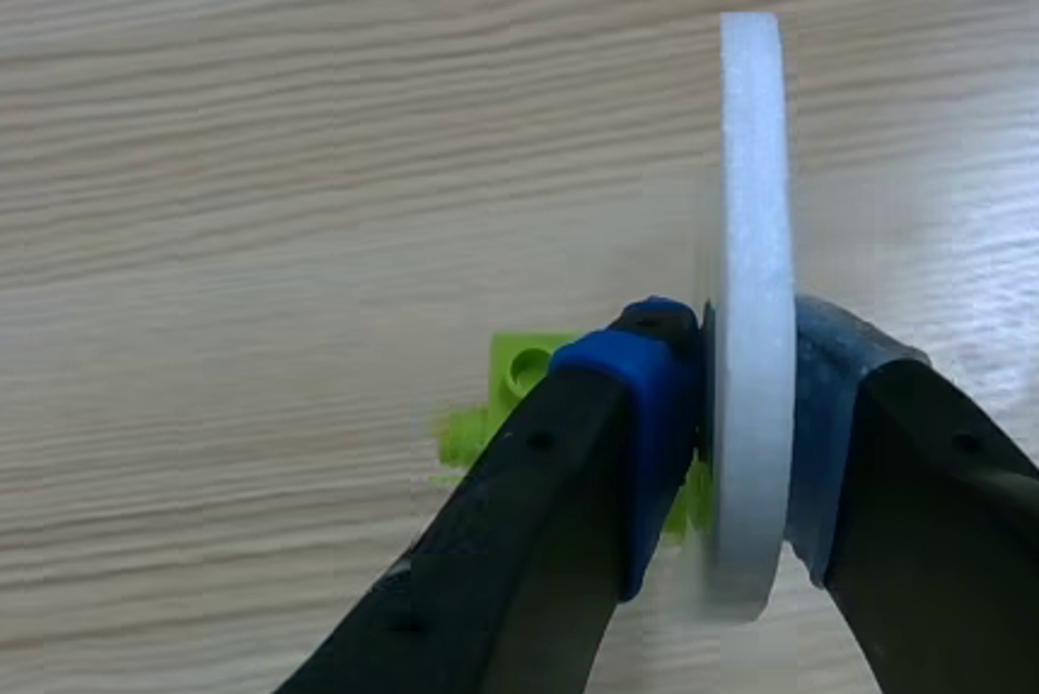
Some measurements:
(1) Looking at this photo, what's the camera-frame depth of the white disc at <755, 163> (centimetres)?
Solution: roughly 12.1 centimetres
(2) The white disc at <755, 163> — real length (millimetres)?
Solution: roughly 82 millimetres
